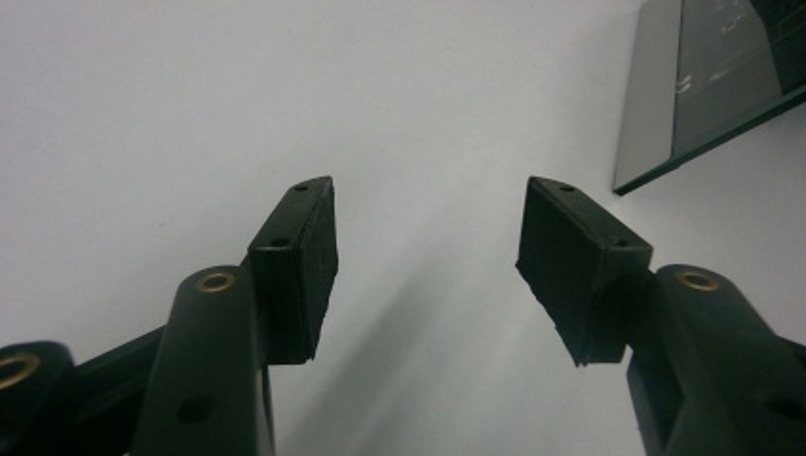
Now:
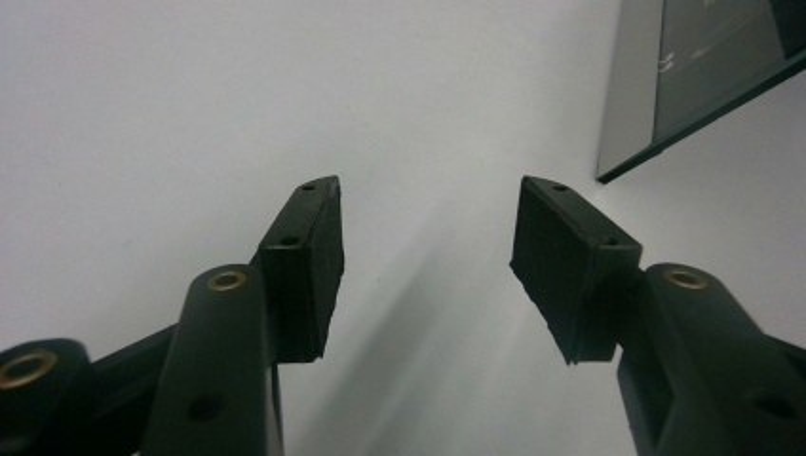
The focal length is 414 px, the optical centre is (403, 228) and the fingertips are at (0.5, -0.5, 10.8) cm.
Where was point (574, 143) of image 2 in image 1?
[591, 155]
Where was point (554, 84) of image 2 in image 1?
[573, 99]
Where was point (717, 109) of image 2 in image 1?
[734, 128]
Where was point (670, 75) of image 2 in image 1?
[687, 95]
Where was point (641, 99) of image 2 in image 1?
[660, 117]
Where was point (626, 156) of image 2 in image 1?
[644, 170]
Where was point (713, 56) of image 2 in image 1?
[729, 80]
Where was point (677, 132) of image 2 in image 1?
[696, 147]
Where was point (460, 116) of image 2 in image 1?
[481, 125]
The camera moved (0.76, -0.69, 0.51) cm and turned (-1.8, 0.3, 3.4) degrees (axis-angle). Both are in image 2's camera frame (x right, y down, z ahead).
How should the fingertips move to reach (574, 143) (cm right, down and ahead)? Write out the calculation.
Match in image 1: (591, 155)
Lens distortion: small
Without the rotation = (591, 155) rotated by (1.8, -0.3, -3.4) degrees = (585, 131)
Shift in y = 131 − 143 = -12 px
Pixels from centre = 131 − 228 = -97 px
Depth = (focal length × move down − pixels from centre × move ahead) ÷ shift = (414 × (-0.69) − (-97) × 0.51) ÷ (-12) = (-285.66 − (-49.47)) ÷ (-12) = -236.19 ÷ (-12) = 19.7 cm
Right of the camera = (x − centre x) × depth ÷ focal length = (574 − 403) × 19.7 ÷ 414 = 8.1 cm
Down from the camera = (y − centre y) × depth ÷ focal length = (143 − 228) × 19.7 ÷ 414 = -4.0 cm
From the fingertips = (right, down, depth) − fingertips = (8.1, -4.0, 19.7) − (0.5, -0.5, 10.8) = (7.6, -3.5, 8.9) cm
Would closing now pinch that exact spot? no
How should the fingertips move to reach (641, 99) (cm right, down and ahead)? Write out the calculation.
Match in image 1: (660, 117)
Lens distortion: small
Without the rotation = (660, 117) rotated by (1.8, -0.3, -3.4) degrees = (652, 88)
Shift in x = 652 − 641 = 11 px
Pixels from centre = 652 − 403 = 249 px
Depth = (focal length × move right − pixels from centre × move ahead) ÷ shift = (414 × 0.76 − 249 × 0.51) ÷ 11 = (314.64 − 126.99) ÷ 11 = 187.65 ÷ 11 = 17.1 cm
Right of the camera = (x − centre x) × depth ÷ focal length = (641 − 403) × 17.1 ÷ 414 = 9.8 cm
Down from the camera = (y − centre y) × depth ÷ focal length = (99 − 228) × 17.1 ÷ 414 = -5.3 cm
From the fingertips = (right, down, depth) − fingertips = (9.8, -5.3, 17.1) − (0.5, -0.5, 10.8) = (9.3, -4.8, 6.3) cm
Would closing now pinch that exact spot? no
